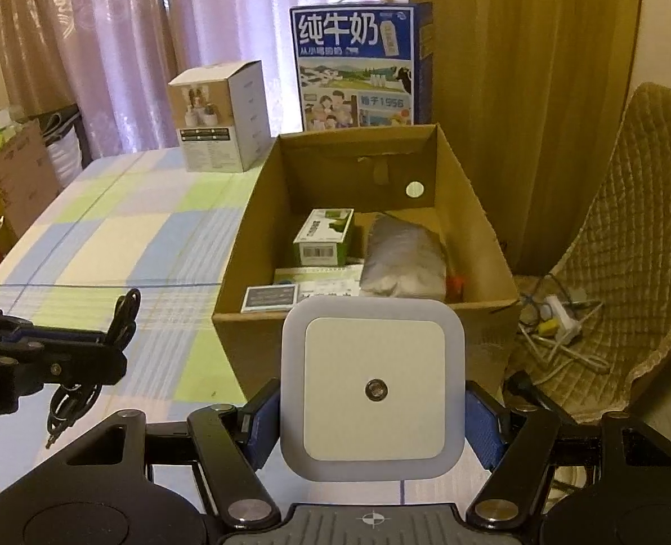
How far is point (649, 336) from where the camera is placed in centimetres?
58.7

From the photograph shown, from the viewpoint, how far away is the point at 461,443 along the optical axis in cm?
11.9

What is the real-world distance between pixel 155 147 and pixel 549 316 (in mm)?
1652

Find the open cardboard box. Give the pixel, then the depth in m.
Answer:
(239,270), 0.351 m

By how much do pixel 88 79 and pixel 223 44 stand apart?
0.649m

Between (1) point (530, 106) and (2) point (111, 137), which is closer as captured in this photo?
(1) point (530, 106)

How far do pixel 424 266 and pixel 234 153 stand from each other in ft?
1.518

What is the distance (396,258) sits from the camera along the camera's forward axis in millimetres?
418

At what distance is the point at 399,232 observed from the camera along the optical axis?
456 mm

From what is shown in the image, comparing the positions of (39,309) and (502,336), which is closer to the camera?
(502,336)

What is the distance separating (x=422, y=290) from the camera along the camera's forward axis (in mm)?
391

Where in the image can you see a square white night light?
(373, 389)

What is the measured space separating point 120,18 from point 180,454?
184.7 centimetres

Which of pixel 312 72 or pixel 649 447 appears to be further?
pixel 312 72

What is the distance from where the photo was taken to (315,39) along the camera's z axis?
63.9 centimetres

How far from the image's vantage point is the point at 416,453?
0.117 m

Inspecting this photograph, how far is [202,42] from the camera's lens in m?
1.425

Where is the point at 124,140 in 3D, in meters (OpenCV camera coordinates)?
(-0.963, -0.598, 1.678)

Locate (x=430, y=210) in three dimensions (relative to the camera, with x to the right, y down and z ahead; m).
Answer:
(0.135, -0.089, 0.588)
